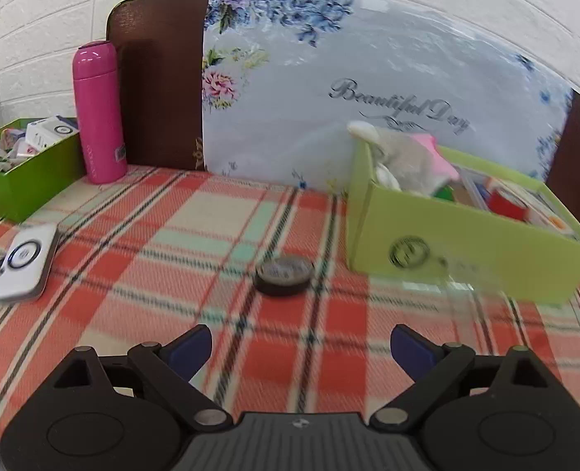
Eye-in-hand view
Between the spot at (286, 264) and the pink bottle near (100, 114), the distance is 31.4 cm.
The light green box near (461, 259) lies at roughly 23.9 cm from the camera.
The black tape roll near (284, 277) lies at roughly 23.0 cm from the camera.
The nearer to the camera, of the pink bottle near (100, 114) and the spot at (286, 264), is the spot at (286, 264).
